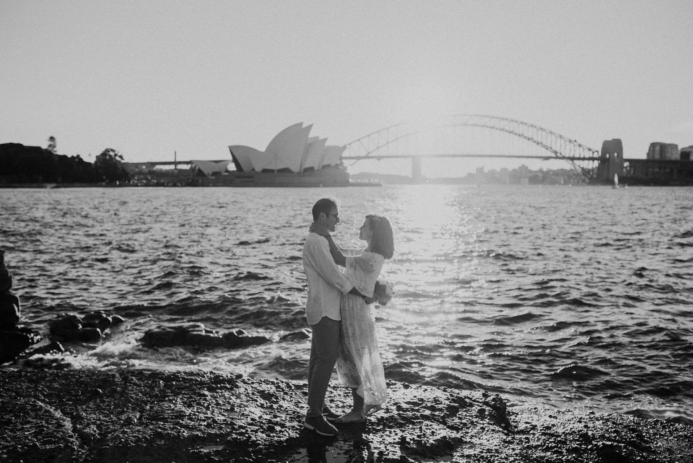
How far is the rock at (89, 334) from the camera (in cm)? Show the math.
Edge pixels: (77, 335), (102, 335)
True size ≈ 29.2 cm
Size in pixels = 102 − 77 = 25 px
Focal length ≈ 530 px
Depth = focal length × true size ÷ size in pixels = 530 × 29.2 ÷ 25 = 619.0 cm
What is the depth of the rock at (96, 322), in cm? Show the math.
Edge pixels: (82, 318), (110, 325)
True size ≈ 38.0 cm
Size in pixels = √((110 − 82)² + (325 − 318)²) = 29 px
Depth = focal length × true size ÷ size in pixels = 530 × 38.0 ÷ 29 = 694.5 cm
